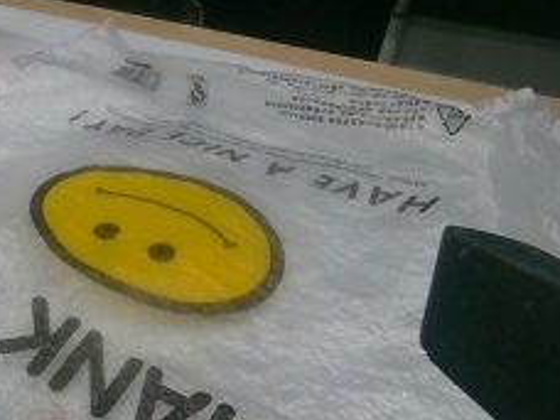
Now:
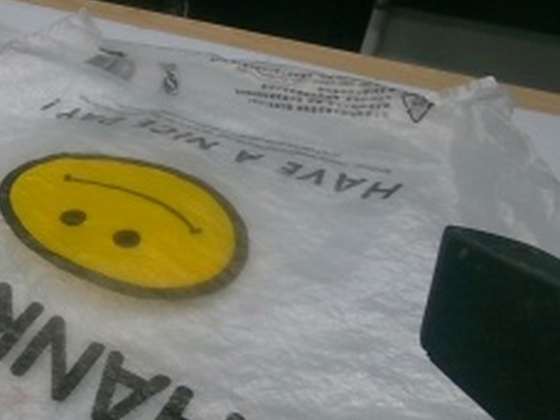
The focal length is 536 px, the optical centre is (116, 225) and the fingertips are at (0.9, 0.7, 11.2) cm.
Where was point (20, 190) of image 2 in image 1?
[53, 202]
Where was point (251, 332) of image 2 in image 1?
[291, 349]
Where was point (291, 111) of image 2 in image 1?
[322, 123]
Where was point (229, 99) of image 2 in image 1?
[258, 111]
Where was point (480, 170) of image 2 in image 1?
[520, 184]
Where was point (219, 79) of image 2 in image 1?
[248, 91]
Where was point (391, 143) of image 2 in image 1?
[427, 156]
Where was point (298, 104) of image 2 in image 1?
[329, 116]
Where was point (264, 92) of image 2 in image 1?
[294, 104]
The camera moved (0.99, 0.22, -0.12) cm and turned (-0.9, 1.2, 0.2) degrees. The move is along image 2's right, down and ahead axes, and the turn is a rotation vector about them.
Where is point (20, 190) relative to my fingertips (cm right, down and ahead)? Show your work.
Same point in image 1: (53, 202)
Lens distortion: small
Corrected for the turn = (53, 202) rotated by (0.9, -1.2, -0.2) degrees = (41, 194)
Disparity in x = 41 − 20 = 21 px
Pixels from centre = 41 − 116 = -75 px
Depth = (focal length × move right − pixels from centre × move ahead) ÷ disparity = (536 × 0.99 − (-75) × (-0.12)) ÷ 21 = (530.64 − 9) ÷ 21 = 521.64 ÷ 21 = 24.8 cm
Right of the camera = (x − centre x) × depth ÷ focal length = (20 − 116) × 24.8 ÷ 536 = -4.4 cm
Down from the camera = (y − centre y) × depth ÷ focal length = (190 − 225) × 24.8 ÷ 536 = -1.6 cm
From the fingertips = (right, down, depth) − fingertips = (-4.4, -1.6, 24.8) − (0.9, 0.7, 11.2) = (-5.3, -2.3, 13.6) cm
Would closing now pinch that exact spot? no
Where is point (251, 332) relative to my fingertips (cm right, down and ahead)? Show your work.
Same point in image 1: (291, 349)
Lens distortion: small
Corrected for the turn = (291, 349) rotated by (0.9, -1.2, -0.2) degrees = (278, 339)
Disparity in x = 278 − 251 = 27 px
Pixels from centre = 278 − 116 = 162 px
Depth = (focal length × move right − pixels from centre × move ahead) ÷ disparity = (536 × 0.99 − 162 × (-0.12)) ÷ 27 = (530.64 − (-19.44)) ÷ 27 = 550.08 ÷ 27 = 20.4 cm
Right of the camera = (x − centre x) × depth ÷ focal length = (251 − 116) × 20.4 ÷ 536 = 5.1 cm
Down from the camera = (y − centre y) × depth ÷ focal length = (332 − 225) × 20.4 ÷ 536 = 4.1 cm
From the fingertips = (right, down, depth) − fingertips = (5.1, 4.1, 20.4) − (0.9, 0.7, 11.2) = (4.2, 3.4, 9.2) cm
Would closing now pinch that exact spot? no
